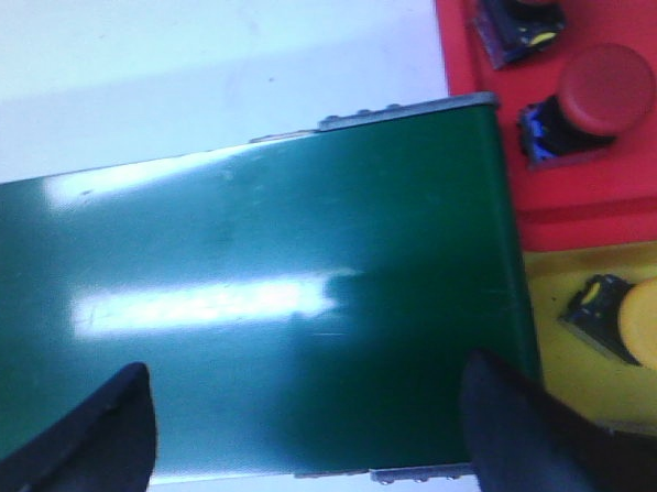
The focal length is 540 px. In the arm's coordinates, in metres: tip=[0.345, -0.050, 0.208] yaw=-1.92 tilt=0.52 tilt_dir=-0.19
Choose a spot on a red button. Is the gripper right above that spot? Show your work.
Red button: at (606, 83)
Spot straight below the gripper: (340, 367)
Offset right in the image ≈ 0.111 m
Offset up in the image ≈ 0.112 m
Image right, in the arm's axes = (cos(yaw), sin(yaw)) = (cos(-1.92), sin(-1.92)) = (-0.342, -0.940)
Image up, in the arm's axes = (-sin(yaw), cos(yaw)) = (0.940, -0.342)
Move = offset right * image right + offset up * image up = 0.111 * (-0.342, -0.940) + 0.112 * (0.940, -0.342) = (0.067, -0.143) m
Target = tip + move = (0.345, -0.050) + (0.067, -0.143) = (0.412, -0.193) m
Length of the move = sqrt(0.067^2 + (-0.143)^2) = 0.158 m
Lined up (within 0.02 m)? 0.158 >= 0.02, so no
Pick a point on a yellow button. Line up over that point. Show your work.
Yellow button: at (638, 307)
Spot straight below the gripper: (340, 367)
Offset right in the image ≈ 0.118 m
Offset up in the image ≈ 0.022 m
Image right, in the arm's axes = (cos(yaw), sin(yaw)) = (cos(-1.92), sin(-1.92)) = (-0.342, -0.940)
Image up, in the arm's axes = (-sin(yaw), cos(yaw)) = (0.940, -0.342)
Move = offset right * image right + offset up * image up = 0.118 * (-0.342, -0.940) + 0.022 * (0.940, -0.342) = (-0.020, -0.118) m
Target = tip + move = (0.345, -0.050) + (-0.020, -0.118) = (0.325, -0.168) m
Length of the move = sqrt((-0.020)^2 + (-0.118)^2) = 0.120 m
Already lined up (within 0.02 m)? 0.120 >= 0.02, so no
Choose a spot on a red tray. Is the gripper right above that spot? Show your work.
Red tray: at (599, 203)
Spot straight below the gripper: (340, 367)
Offset right in the image ≈ 0.136 m
Offset up in the image ≈ 0.079 m
Image right, in the arm's axes = (cos(yaw), sin(yaw)) = (cos(-1.92), sin(-1.92)) = (-0.342, -0.940)
Image up, in the arm's axes = (-sin(yaw), cos(yaw)) = (0.940, -0.342)
Move = offset right * image right + offset up * image up = 0.136 * (-0.342, -0.940) + 0.079 * (0.940, -0.342) = (0.028, -0.155) m
Target = tip + move = (0.345, -0.050) + (0.028, -0.155) = (0.373, -0.205) m
Length of the move = sqrt(0.028^2 + (-0.155)^2) = 0.158 m
Lined up (within 0.02 m)? 0.158 >= 0.02, so no
